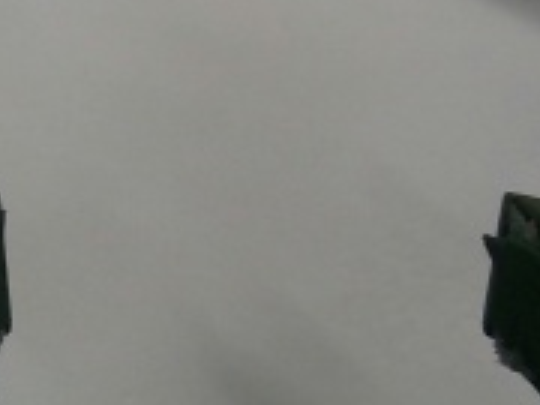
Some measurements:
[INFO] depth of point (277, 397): 16.1 cm
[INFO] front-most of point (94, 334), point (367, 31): point (94, 334)
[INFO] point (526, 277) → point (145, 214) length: 11.2 cm
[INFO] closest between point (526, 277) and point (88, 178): point (526, 277)
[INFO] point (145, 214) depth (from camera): 18.0 cm
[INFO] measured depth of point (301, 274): 17.7 cm
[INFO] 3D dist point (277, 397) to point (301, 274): 3.3 cm
